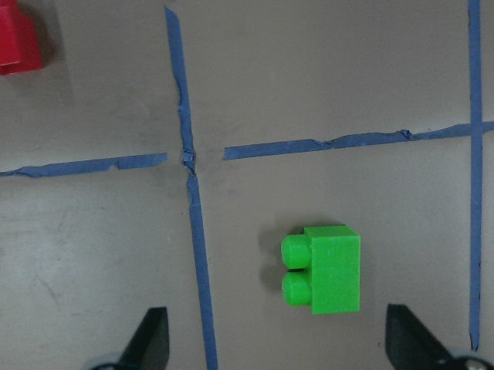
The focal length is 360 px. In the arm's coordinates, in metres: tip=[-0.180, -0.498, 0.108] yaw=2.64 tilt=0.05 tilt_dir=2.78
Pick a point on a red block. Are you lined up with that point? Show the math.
Red block: pixel (19, 48)
Where the gripper would land: (255, 237)
Gap right in the image ≈ -0.161 m
Gap up in the image ≈ 0.146 m
Image right, in the arm's axes = (cos(yaw), sin(yaw)) = (cos(2.64), sin(2.64)) = (-0.877, 0.481)
Image up, in the arm's axes = (-sin(yaw), cos(yaw)) = (-0.481, -0.877)
Move = gap right * image right + gap up * image up = -0.161 * (-0.877, 0.481) + 0.146 * (-0.481, -0.877) = (0.071, -0.205) m
Target = tip + move = (-0.180, -0.498) + (0.071, -0.205) = (-0.109, -0.703) m
Length of the move = sqrt(0.071^2 + (-0.205)^2) = 0.217 m
Lined up (within 0.02 m)? 0.217 >= 0.02, so no
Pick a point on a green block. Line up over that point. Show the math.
Green block: pixel (326, 250)
Where the gripper would land: (255, 237)
Gap right in the image ≈ 0.051 m
Gap up in the image ≈ -0.003 m
Image right, in the arm's axes = (cos(yaw), sin(yaw)) = (cos(2.64), sin(2.64)) = (-0.877, 0.481)
Image up, in the arm's axes = (-sin(yaw), cos(yaw)) = (-0.481, -0.877)
Move = gap right * image right + gap up * image up = 0.051 * (-0.877, 0.481) + (-0.003) * (-0.481, -0.877) = (-0.043, 0.027) m
Target = tip + move = (-0.180, -0.498) + (-0.043, 0.027) = (-0.223, -0.471) m
Length of the move = sqrt((-0.043)^2 + 0.027^2) = 0.051 m
Lined up to begin with (within 0.02 m)? 0.051 >= 0.02, so no
